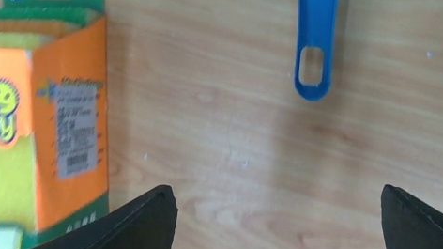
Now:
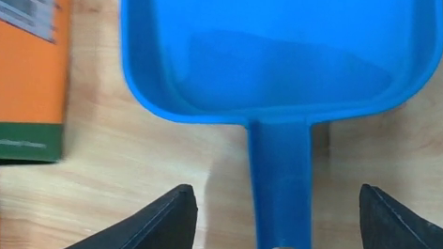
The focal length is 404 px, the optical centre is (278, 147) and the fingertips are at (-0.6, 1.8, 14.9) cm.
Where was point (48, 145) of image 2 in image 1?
out of view
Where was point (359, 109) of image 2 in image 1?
out of view
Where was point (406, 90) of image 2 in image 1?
out of view
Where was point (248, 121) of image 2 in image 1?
out of view
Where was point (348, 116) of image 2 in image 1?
out of view
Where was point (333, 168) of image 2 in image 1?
[351, 1]
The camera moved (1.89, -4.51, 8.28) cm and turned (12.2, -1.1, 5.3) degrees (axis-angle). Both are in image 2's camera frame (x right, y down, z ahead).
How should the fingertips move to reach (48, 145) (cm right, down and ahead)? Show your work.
Match in image 1: out of view, so can't triangulate
Depth ≈ 16.4 cm
Right of the camera = (x − centre x) × depth ÷ focal length = (48 − 278) × 16.4 ÷ 404 = -9.3 cm
Down from the camera = (y − centre y) × depth ÷ focal length = (145 − 147) × 16.4 ÷ 404 = -0.1 cm
From the fingertips = (right, down, depth) − fingertips = (-9.3, -0.1, 16.4) − (-0.6, 1.8, 14.9) = (-8.7, -1.9, 1.5) cm
Between the fingers? no
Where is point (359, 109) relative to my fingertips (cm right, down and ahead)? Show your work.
Match in image 1: out of view, so can't triangulate
Depth ≈ 13.5 cm
Right of the camera = (x − centre x) × depth ÷ focal length = (359 − 278) × 13.5 ÷ 404 = 2.7 cm
Down from the camera = (y − centre y) × depth ÷ focal length = (109 − 147) × 13.5 ÷ 404 = -1.3 cm
From the fingertips = (right, down, depth) − fingertips = (2.7, -1.3, 13.5) − (-0.6, 1.8, 14.9) = (3.3, -3.1, -1.4) cm
Between the fingers? no
